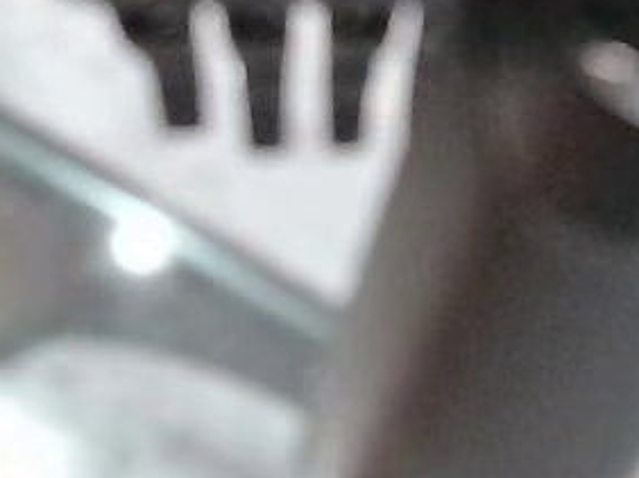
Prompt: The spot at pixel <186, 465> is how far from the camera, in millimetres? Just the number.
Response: 576

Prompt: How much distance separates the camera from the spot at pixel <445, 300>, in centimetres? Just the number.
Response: 6

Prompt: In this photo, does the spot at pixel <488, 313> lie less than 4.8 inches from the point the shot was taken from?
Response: yes

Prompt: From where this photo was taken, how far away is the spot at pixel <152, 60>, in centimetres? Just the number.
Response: 11

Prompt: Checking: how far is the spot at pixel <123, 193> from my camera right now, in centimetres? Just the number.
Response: 31

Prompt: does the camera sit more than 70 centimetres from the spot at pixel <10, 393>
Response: no

